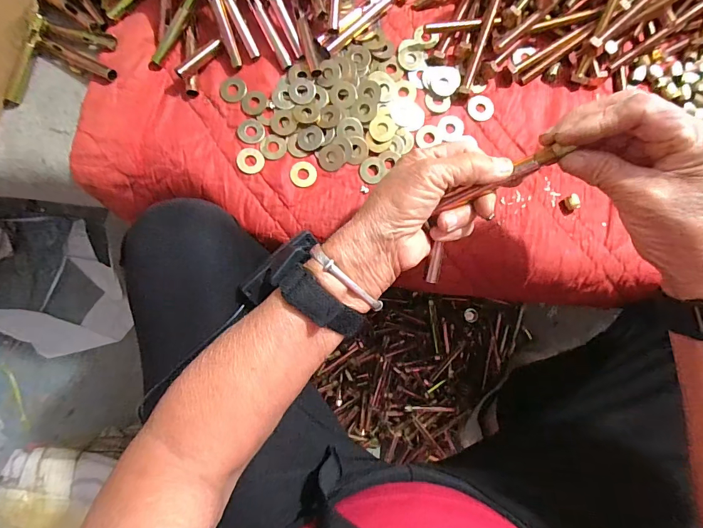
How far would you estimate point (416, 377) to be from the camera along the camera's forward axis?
68.6 centimetres

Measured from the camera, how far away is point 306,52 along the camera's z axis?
360 mm

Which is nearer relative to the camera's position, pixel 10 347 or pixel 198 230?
pixel 198 230

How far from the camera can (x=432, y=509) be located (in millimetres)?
320

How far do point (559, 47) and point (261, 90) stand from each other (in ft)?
0.93

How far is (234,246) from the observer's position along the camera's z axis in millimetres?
313

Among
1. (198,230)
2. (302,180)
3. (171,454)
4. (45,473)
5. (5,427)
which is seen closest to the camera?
(171,454)

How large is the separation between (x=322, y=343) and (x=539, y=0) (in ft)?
1.21

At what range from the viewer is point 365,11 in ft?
1.19

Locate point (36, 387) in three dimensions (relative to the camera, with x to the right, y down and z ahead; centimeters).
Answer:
(-60.4, 23.8, 73.9)

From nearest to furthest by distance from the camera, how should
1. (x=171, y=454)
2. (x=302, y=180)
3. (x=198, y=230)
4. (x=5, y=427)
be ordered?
(x=171, y=454), (x=198, y=230), (x=302, y=180), (x=5, y=427)

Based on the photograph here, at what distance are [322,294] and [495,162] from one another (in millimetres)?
149

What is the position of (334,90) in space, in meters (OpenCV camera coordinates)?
(-0.016, -0.163, 0.363)

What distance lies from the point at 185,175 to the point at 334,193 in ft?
0.45

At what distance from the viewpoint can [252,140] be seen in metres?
0.36

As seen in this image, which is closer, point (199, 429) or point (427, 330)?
point (199, 429)

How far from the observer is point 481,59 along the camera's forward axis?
1.200ft

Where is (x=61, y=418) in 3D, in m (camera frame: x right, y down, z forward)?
(-0.562, 0.299, 0.746)

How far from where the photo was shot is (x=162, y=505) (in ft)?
0.70

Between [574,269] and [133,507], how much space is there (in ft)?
1.25

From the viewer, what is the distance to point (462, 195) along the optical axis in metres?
0.28

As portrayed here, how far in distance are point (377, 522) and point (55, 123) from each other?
470 mm

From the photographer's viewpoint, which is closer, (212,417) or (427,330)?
(212,417)
